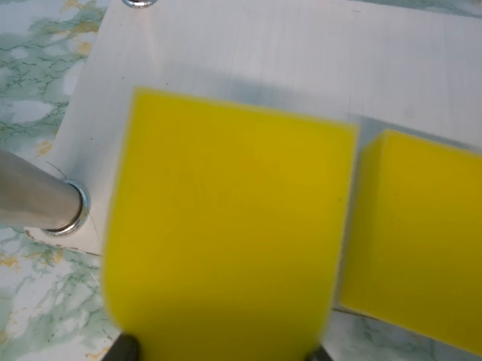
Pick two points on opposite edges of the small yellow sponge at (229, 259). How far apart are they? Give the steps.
True span ≈ 6.7 cm
Edges: (107, 240), (335, 277)
Span in pixels = √((335 - 107)² + (277 - 240)²) = 231 px
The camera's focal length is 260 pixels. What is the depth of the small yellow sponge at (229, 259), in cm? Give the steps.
Depth = focal length × true span / span in pixels = 260 × 6.7 / 231 = 7.5 cm
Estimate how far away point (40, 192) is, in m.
0.118
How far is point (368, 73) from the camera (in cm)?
17.3
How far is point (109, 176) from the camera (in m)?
0.155
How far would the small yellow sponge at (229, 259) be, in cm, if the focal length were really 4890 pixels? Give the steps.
Depth = focal length × true span / span in pixels = 4890 × 6.7 / 231 = 141.8 cm
